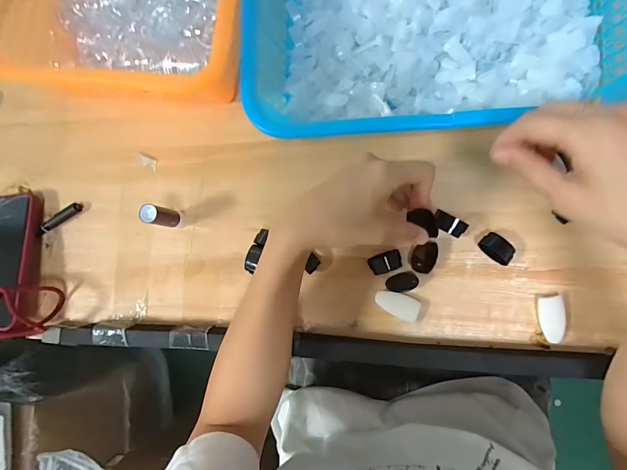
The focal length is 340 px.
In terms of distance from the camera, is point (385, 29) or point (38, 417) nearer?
point (385, 29)

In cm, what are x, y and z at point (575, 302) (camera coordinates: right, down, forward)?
(25.9, 6.6, 33.5)

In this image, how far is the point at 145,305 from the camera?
409 mm

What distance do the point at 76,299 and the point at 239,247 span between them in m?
0.22

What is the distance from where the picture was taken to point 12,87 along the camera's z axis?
450 mm

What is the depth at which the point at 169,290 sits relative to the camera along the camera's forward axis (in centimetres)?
40.8

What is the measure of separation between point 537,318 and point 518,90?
0.23 m

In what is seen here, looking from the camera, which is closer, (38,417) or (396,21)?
(396,21)

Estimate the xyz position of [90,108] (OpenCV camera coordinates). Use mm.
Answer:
(-281, -158, 427)

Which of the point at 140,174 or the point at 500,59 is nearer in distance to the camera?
the point at 500,59

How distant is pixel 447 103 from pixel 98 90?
15.94 inches

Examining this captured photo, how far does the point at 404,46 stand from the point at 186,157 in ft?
0.92

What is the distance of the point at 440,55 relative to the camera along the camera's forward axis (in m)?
0.36

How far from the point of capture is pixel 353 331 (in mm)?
368

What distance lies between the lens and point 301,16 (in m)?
0.39

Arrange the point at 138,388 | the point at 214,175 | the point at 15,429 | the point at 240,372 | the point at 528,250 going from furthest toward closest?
the point at 138,388, the point at 15,429, the point at 214,175, the point at 528,250, the point at 240,372

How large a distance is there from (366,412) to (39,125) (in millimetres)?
554

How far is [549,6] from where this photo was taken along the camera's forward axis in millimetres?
338

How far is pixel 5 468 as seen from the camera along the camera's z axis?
2.028 ft

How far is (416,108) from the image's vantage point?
14.27 inches

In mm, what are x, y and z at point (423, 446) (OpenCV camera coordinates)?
(108, 207, 333)

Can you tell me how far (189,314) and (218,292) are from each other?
46mm

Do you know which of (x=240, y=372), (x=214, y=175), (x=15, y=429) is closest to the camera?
(x=240, y=372)
